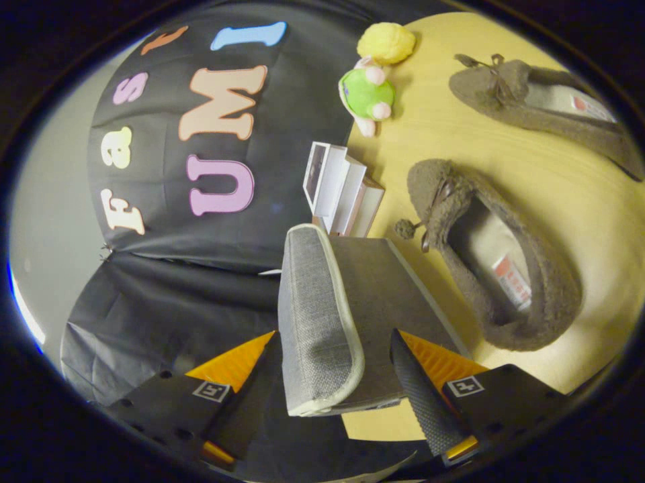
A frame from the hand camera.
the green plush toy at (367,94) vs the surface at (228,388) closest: surface at (228,388)
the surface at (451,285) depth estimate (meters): 0.241
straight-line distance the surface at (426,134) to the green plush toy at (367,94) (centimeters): 16.0
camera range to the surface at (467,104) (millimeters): 191
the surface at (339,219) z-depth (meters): 0.460
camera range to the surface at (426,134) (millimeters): 286
